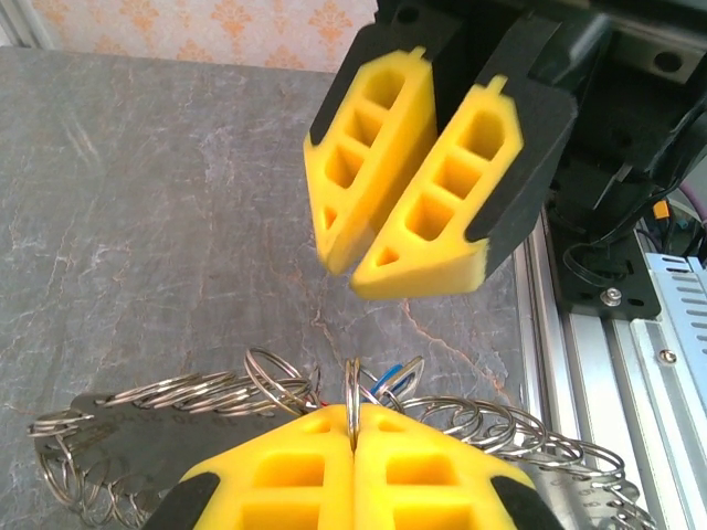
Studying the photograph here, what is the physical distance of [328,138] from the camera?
12.5cm

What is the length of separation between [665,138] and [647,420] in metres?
0.218

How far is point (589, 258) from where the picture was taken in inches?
13.11

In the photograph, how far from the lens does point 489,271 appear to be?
122mm

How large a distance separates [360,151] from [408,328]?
0.205 m

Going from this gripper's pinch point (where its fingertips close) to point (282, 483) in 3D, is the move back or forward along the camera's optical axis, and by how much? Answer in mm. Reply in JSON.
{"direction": "back", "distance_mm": 20}

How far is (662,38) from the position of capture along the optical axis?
0.102 m

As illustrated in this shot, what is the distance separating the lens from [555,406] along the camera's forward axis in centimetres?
27.2

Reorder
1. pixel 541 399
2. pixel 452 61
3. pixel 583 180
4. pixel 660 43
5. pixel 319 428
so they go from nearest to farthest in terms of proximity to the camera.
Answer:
pixel 319 428, pixel 660 43, pixel 452 61, pixel 583 180, pixel 541 399

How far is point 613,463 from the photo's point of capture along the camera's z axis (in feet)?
0.795

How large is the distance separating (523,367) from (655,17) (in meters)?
0.228

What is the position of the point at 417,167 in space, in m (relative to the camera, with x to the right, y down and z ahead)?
(0.022, -0.031, 0.138)

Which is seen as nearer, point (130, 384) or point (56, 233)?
point (130, 384)

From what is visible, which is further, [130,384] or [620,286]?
[620,286]

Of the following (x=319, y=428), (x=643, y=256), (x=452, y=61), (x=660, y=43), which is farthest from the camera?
(x=643, y=256)

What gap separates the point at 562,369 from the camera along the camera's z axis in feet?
0.945

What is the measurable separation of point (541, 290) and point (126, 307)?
1.018ft

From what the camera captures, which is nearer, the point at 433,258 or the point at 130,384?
the point at 433,258

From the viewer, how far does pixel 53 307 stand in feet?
1.046

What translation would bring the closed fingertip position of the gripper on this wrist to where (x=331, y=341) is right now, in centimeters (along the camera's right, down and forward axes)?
(-1.2, 1.8, 20.7)

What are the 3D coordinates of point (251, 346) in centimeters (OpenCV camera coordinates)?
(-6.6, 5.5, 29.8)

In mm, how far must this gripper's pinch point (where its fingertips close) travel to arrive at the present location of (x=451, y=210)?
56

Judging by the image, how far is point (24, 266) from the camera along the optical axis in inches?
13.60

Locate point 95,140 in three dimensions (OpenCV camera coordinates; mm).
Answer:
(-272, -135, 464)

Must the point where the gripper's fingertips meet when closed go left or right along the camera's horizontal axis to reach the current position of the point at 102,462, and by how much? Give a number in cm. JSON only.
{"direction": "left", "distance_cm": 7.9}

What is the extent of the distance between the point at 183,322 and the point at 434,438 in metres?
0.270

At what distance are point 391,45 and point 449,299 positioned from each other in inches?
9.04
